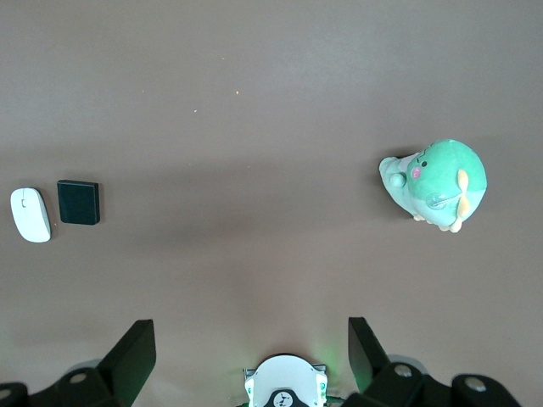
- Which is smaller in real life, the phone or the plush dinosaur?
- the phone
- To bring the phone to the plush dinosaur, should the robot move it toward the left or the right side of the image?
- right
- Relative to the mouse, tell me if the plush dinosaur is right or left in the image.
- right
